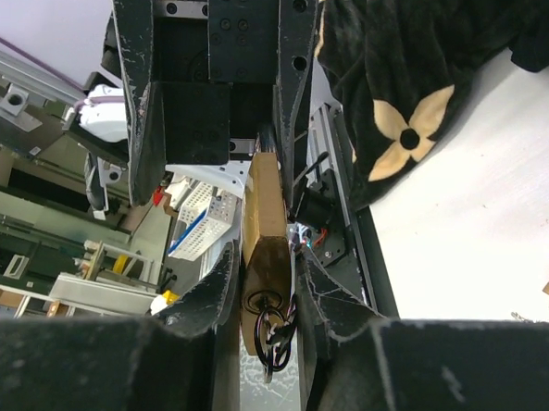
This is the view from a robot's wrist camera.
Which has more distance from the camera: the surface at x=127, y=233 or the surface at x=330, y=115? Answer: the surface at x=127, y=233
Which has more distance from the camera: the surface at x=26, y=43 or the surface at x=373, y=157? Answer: the surface at x=26, y=43
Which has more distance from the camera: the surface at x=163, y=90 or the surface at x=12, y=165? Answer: the surface at x=12, y=165
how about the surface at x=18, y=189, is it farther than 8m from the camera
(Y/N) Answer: N
